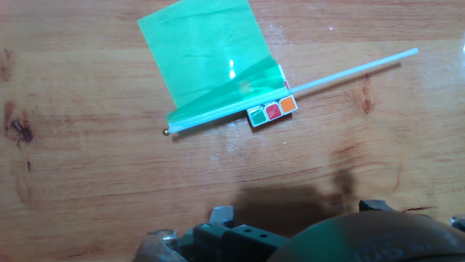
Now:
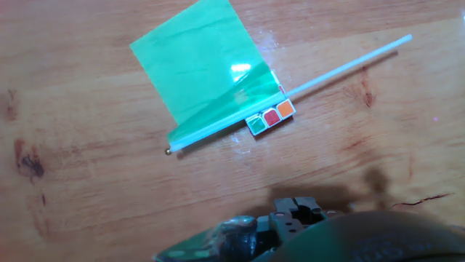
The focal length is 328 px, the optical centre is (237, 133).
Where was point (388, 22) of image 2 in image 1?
[395, 34]
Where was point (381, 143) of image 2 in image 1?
[373, 151]
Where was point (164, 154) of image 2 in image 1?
[161, 134]
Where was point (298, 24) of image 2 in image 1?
[309, 23]
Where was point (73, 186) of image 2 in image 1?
[61, 156]
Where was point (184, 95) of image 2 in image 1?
[186, 79]
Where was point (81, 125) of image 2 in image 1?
[77, 95]
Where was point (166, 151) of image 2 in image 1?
[164, 132]
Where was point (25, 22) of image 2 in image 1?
out of view
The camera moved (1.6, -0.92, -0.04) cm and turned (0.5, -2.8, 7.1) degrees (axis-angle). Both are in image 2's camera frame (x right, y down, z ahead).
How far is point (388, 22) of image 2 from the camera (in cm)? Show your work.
In image 1: (395, 34)
Lens distortion: small
Without the rotation = (395, 34) rotated by (-0.5, 2.8, -7.1) degrees = (401, 15)
Parallax in x = 401 - 388 = 13 px
Pixels from centre = 401 - 237 = 164 px
Depth = (focal length · move right - pixels from centre · move ahead) / parallax = (328 · 1.6 - 164 · (-0.04)) / 13 = (524.8 - (-6.56)) / 13 = 531.36 / 13 = 40.9 cm
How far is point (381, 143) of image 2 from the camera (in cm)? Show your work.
In image 1: (373, 151)
Lens distortion: small
Without the rotation = (373, 151) rotated by (-0.5, 2.8, -7.1) degrees = (394, 136)
Parallax in x = 394 - 381 = 13 px
Pixels from centre = 394 - 237 = 157 px
Depth = (focal length · move right - pixels from centre · move ahead) / parallax = (328 · 1.6 - 157 · (-0.04)) / 13 = (524.8 - (-6.28)) / 13 = 531.08 / 13 = 40.9 cm
